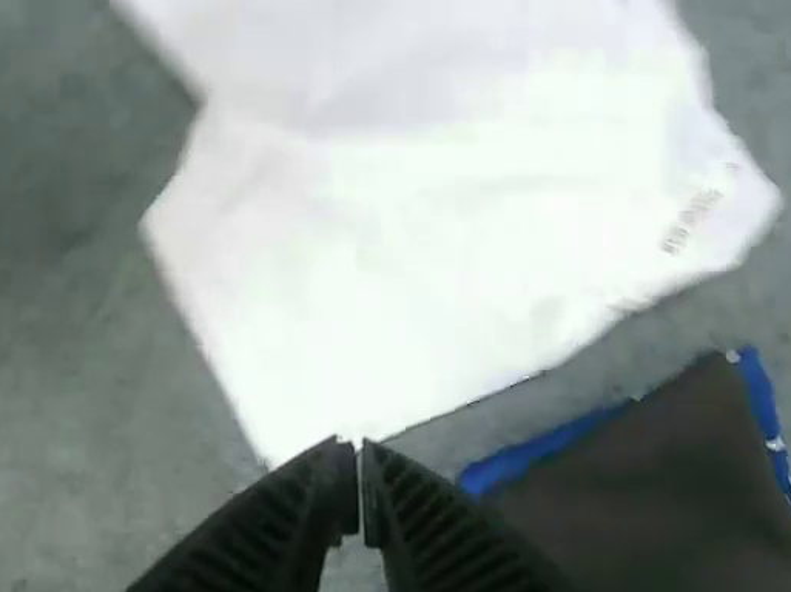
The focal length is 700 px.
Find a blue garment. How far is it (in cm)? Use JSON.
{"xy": [506, 466], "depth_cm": 26.0}
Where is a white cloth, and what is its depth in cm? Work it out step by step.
Position in the image: (424, 193)
Opposite edges: (147, 238), (750, 158)
Apparent span = sqrt((750 - 147)^2 + (238 - 158)^2) = 608 px
True span ≈ 22.4 cm
Distance from the camera = focal length * true span / apparent span = 700 * 22.4 / 608 = 25.8 cm
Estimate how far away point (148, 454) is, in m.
0.252
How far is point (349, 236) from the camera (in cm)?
24.5
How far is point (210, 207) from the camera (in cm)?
23.3
